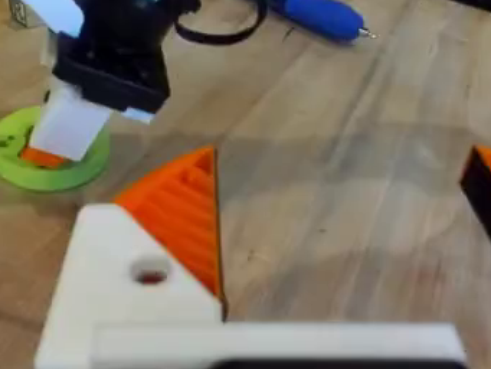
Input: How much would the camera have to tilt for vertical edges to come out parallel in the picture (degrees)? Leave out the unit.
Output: 41
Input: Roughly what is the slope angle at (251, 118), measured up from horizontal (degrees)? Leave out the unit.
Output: 0
